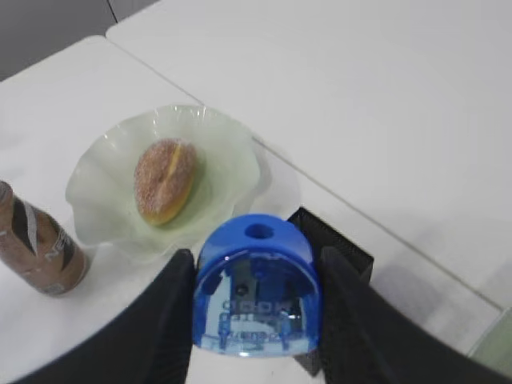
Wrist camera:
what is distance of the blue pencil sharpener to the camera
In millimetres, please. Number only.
106

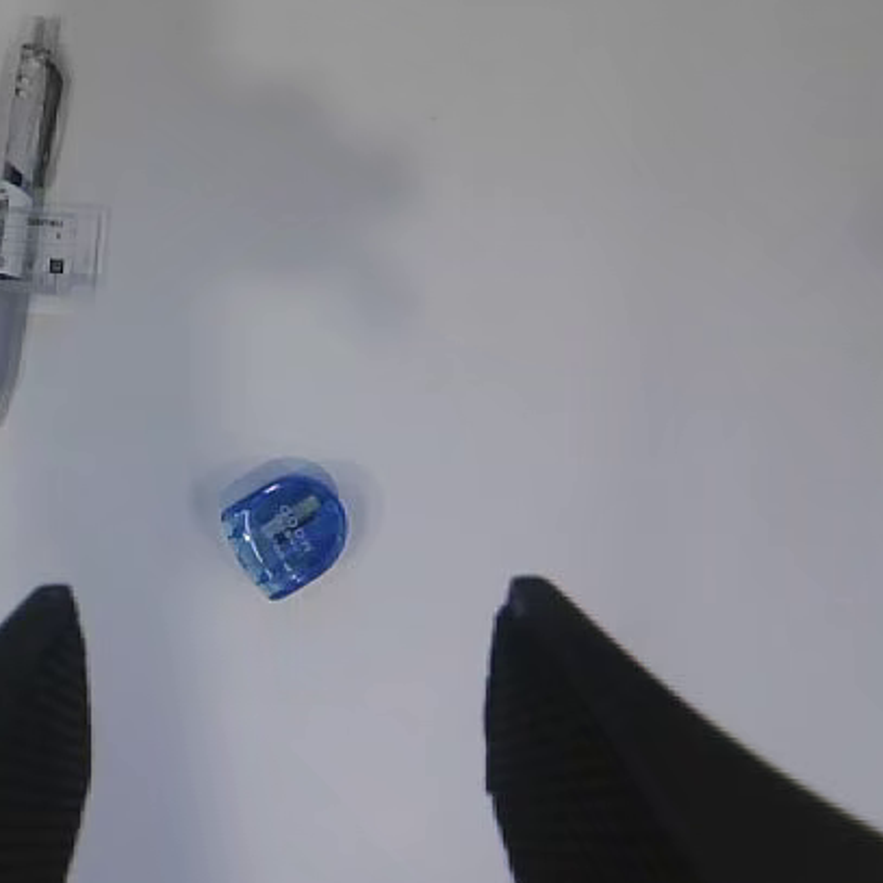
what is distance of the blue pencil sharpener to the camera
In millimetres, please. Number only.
363

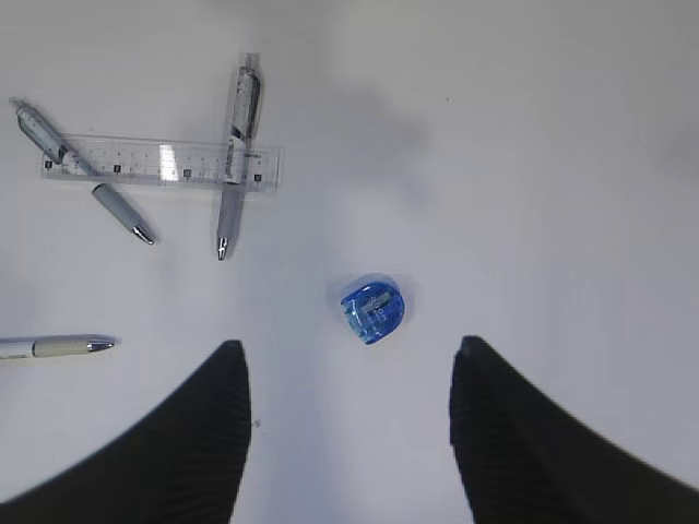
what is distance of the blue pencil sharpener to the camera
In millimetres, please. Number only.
363

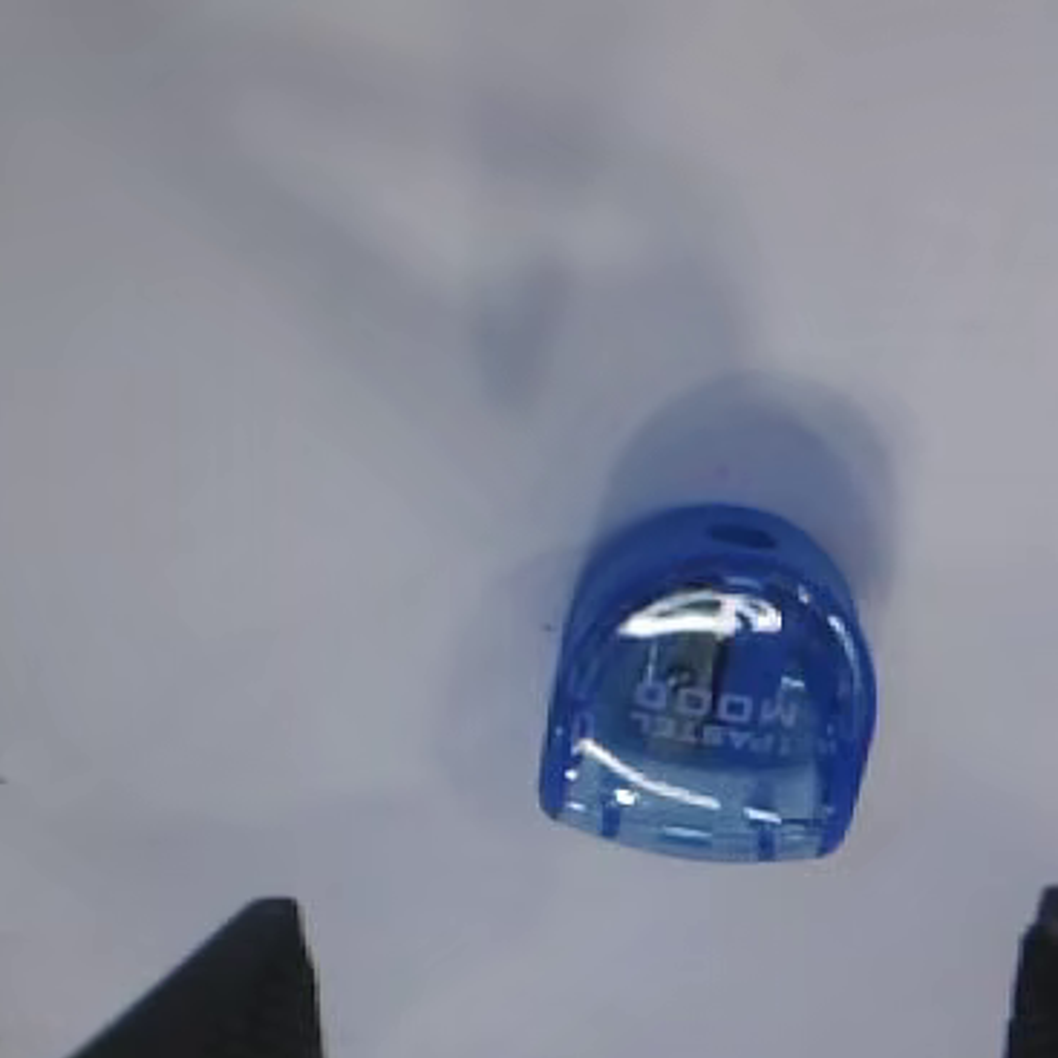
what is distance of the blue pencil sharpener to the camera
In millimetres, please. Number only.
154

